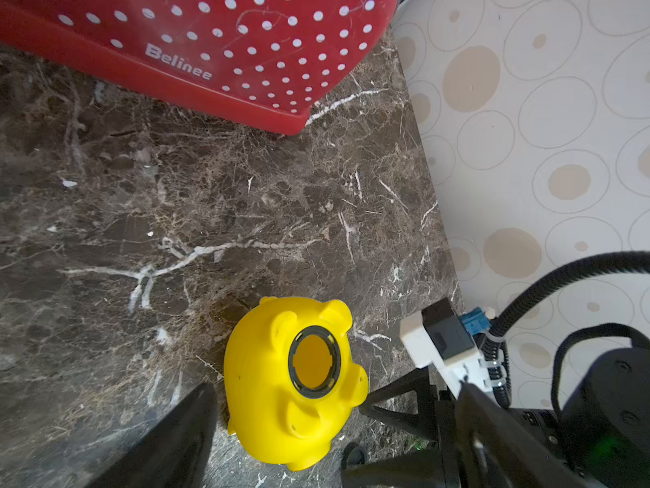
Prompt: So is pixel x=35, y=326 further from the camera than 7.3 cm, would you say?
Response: yes

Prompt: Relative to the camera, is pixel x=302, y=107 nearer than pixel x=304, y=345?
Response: no

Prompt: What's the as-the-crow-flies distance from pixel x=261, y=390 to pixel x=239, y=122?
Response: about 22.5 cm

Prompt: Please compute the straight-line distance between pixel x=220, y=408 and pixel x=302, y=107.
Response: about 27.3 cm

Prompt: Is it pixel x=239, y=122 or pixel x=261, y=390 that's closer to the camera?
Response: pixel x=261, y=390

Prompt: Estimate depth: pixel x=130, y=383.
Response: about 20.6 cm

